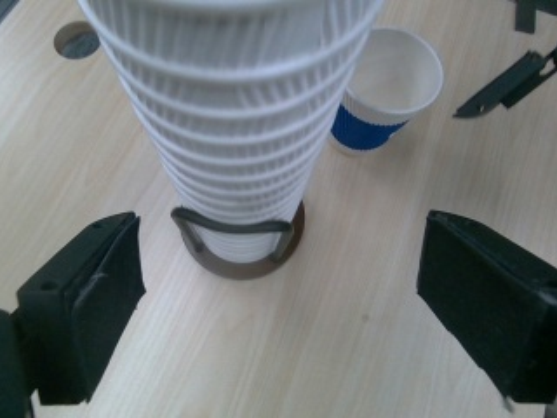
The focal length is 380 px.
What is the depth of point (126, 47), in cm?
9.4
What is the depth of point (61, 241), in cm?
32.6
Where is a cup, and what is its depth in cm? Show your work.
Position in the image: (395, 82)
Edge pixels: (367, 151), (416, 36)
Span in the image = √((416 − 367)² + (151 − 36)²) = 125 px
Real span ≈ 9.6 cm
Depth = focal length × real span / span in the image = 380 × 9.6 / 125 = 29.2 cm
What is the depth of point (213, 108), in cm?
10.6
